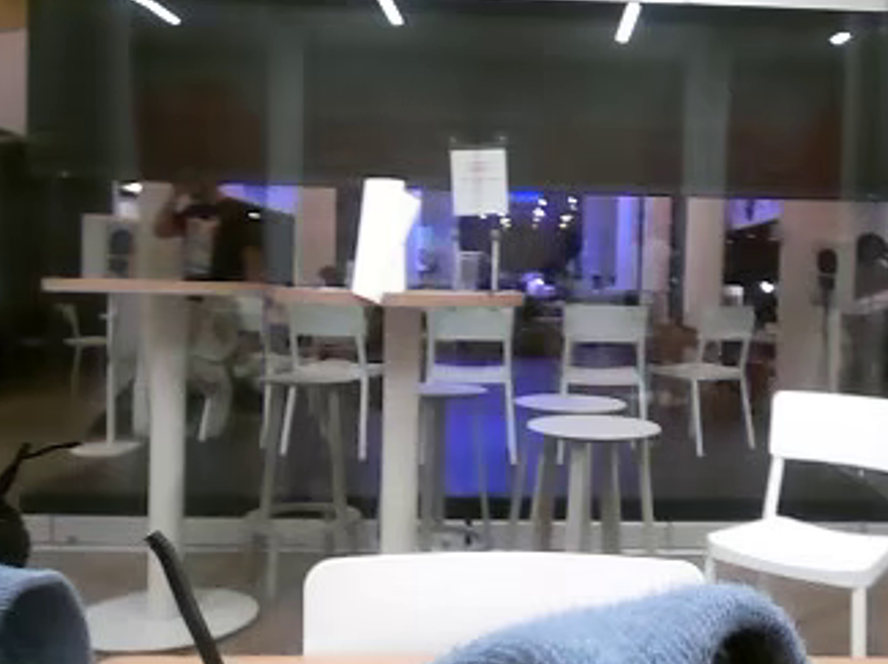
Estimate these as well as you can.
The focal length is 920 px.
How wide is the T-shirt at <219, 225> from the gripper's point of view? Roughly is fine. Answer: It's about 0.2 m across.
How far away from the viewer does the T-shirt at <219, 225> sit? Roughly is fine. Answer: Depth: 2.8 m.
